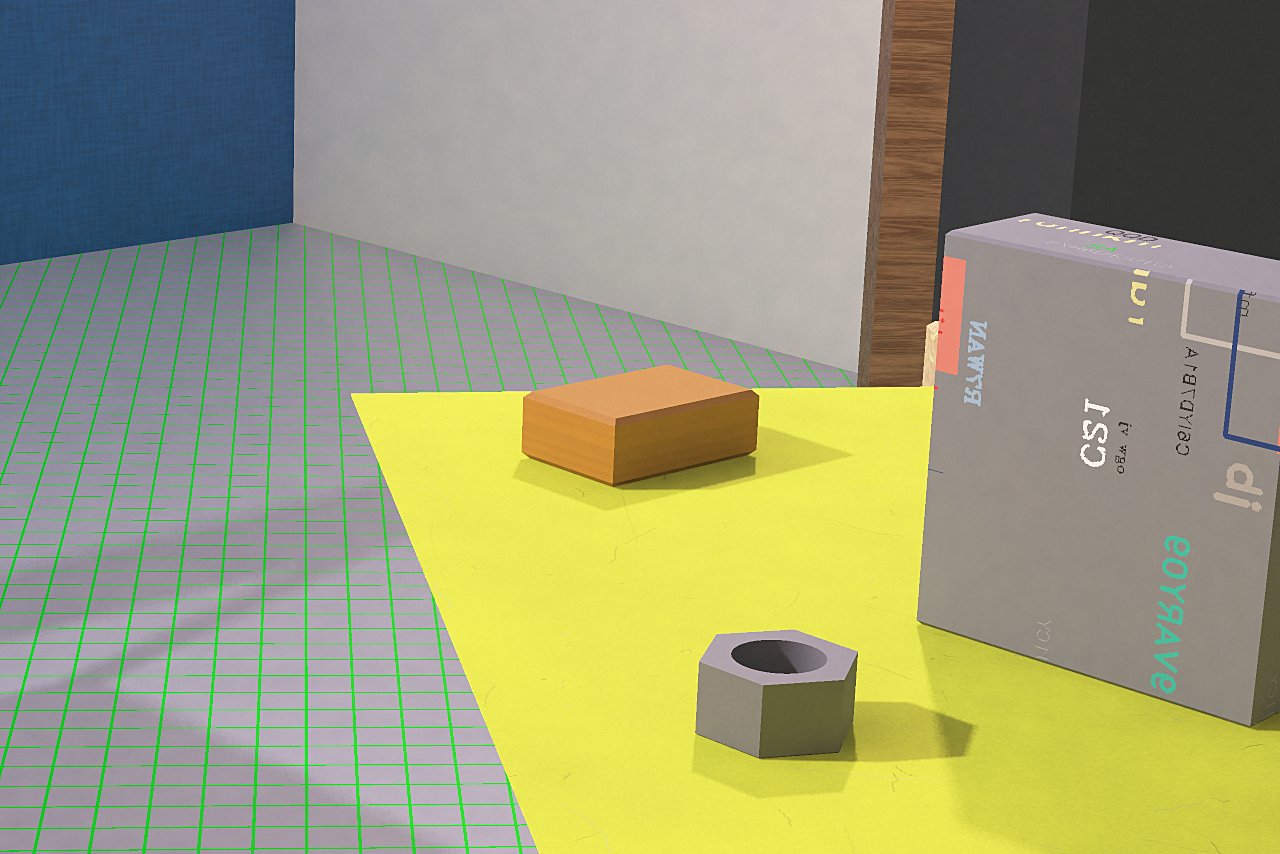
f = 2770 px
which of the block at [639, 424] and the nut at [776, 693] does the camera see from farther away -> block
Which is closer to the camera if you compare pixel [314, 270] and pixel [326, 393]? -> pixel [326, 393]
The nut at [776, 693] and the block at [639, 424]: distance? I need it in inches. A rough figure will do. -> 6
